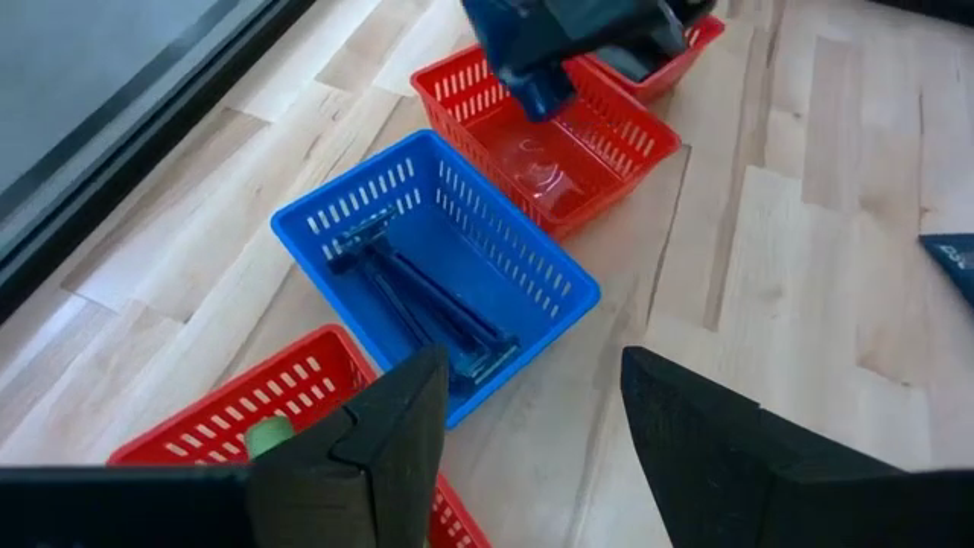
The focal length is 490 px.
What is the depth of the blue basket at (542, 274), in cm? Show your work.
Actual size ≈ 11.6 cm
Opposite edges: (351, 332), (505, 198)
Size in pixels = sqrt((505 - 351)^2 + (332 - 198)^2) = 204 px
Distance = focal length * actual size / size in pixels = 490 * 11.6 / 204 = 27.9 cm
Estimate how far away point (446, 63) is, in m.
0.36
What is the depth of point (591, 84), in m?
0.35
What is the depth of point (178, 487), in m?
0.04
